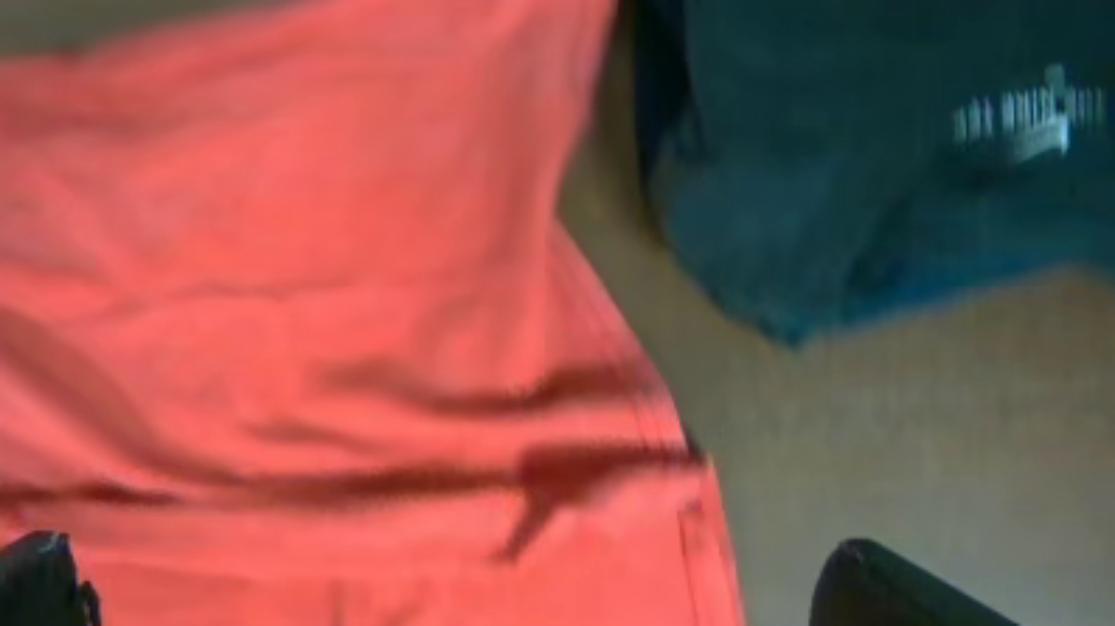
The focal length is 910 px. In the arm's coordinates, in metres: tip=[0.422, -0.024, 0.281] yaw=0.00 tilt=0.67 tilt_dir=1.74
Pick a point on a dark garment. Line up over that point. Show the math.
Dark garment: at (1006, 82)
Where the gripper would land: (545, 497)
Error right in the image ≈ 0.162 m
Error up in the image ≈ 0.140 m
Image right, in the arm's axes = (cos(yaw), sin(yaw)) = (cos(0.00), sin(0.00)) = (1.000, 0.000)
Image up, in the arm's axes = (-sin(yaw), cos(yaw)) = (0.000, 1.000)
Move = error right × image right + error up × image up = 0.162 × (1.000, 0.000) + 0.140 × (0.000, 1.000) = (0.162, 0.140) m
New position = tip + move = (0.422, -0.024) + (0.162, 0.140) = (0.584, 0.116) m
Distance to move = √(0.162² + 0.140²) = 0.214 m
Lined up already (within 0.02 m)? 0.214 ≥ 0.02, so no
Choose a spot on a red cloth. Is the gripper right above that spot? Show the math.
Red cloth: at (153, 296)
Where the gripper would land: (545, 497)
Error right in the image ≈ -0.176 m
Error up in the image ≈ 0.088 m
Image right, in the arm's axes = (cos(yaw), sin(yaw)) = (cos(0.00), sin(0.00)) = (1.000, 0.000)
Image up, in the arm's axes = (-sin(yaw), cos(yaw)) = (0.000, 1.000)
Move = error right × image right + error up × image up = -0.176 × (1.000, 0.000) + 0.088 × (0.000, 1.000) = (-0.176, 0.088) m
New position = tip + move = (0.422, -0.024) + (-0.176, 0.088) = (0.246, 0.064) m
Distance to move = √((-0.176)² + 0.088²) = 0.197 m
Lined up (within 0.02 m)? 0.197 ≥ 0.02, so no
